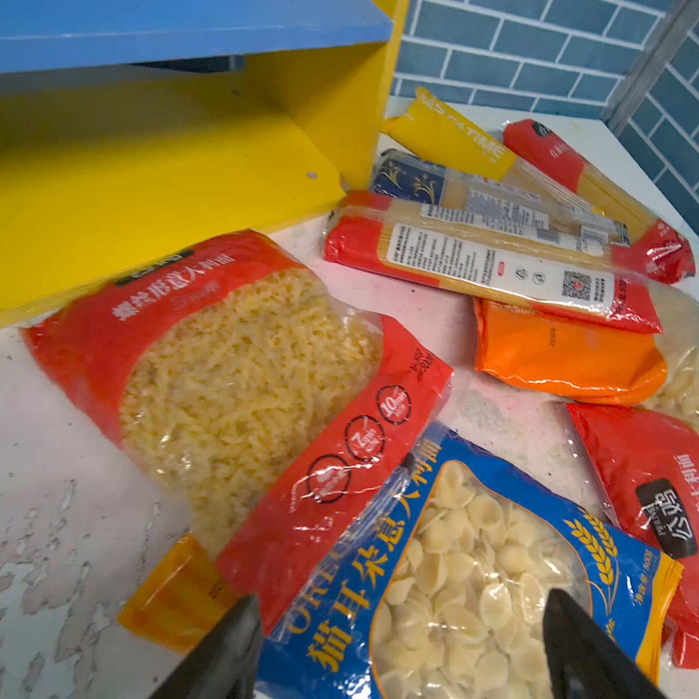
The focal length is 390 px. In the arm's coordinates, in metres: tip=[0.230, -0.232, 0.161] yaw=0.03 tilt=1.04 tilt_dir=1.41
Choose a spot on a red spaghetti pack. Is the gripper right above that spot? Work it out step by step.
Red spaghetti pack: at (491, 261)
Spot straight below the gripper: (323, 625)
Error right in the image ≈ 0.115 m
Error up in the image ≈ 0.247 m
Image right, in the arm's axes = (cos(yaw), sin(yaw)) = (cos(0.03), sin(0.03)) = (1.000, 0.030)
Image up, in the arm's axes = (-sin(yaw), cos(yaw)) = (-0.030, 1.000)
Move = error right · image right + error up · image up = 0.115 · (1.000, 0.030) + 0.247 · (-0.030, 1.000) = (0.108, 0.250) m
New position = tip + move = (0.230, -0.232) + (0.108, 0.250) = (0.338, 0.018) m
Distance to move = √(0.108² + 0.250²) = 0.272 m
Lined up (within 0.02 m)? 0.272 ≥ 0.02, so no
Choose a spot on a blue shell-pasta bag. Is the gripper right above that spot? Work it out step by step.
Blue shell-pasta bag: at (466, 545)
Spot straight below the gripper: (323, 625)
Error right in the image ≈ 0.077 m
Error up in the image ≈ 0.037 m
Image right, in the arm's axes = (cos(yaw), sin(yaw)) = (cos(0.03), sin(0.03)) = (1.000, 0.030)
Image up, in the arm's axes = (-sin(yaw), cos(yaw)) = (-0.030, 1.000)
Move = error right · image right + error up · image up = 0.077 · (1.000, 0.030) + 0.037 · (-0.030, 1.000) = (0.076, 0.039) m
New position = tip + move = (0.230, -0.232) + (0.076, 0.039) = (0.306, -0.193) m
Distance to move = √(0.076² + 0.039²) = 0.085 m
Lined up (within 0.02 m)? 0.085 ≥ 0.02, so no
